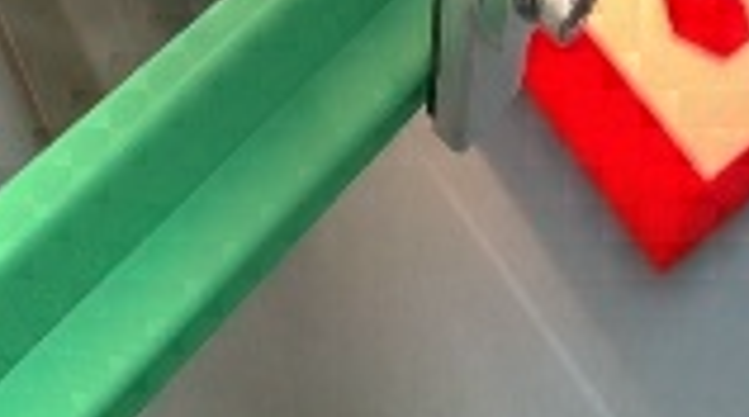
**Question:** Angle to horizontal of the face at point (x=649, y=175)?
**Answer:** 90 degrees.

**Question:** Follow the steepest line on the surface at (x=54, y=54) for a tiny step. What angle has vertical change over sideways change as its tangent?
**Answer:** 51 degrees.

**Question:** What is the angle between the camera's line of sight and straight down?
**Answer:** 32 degrees.

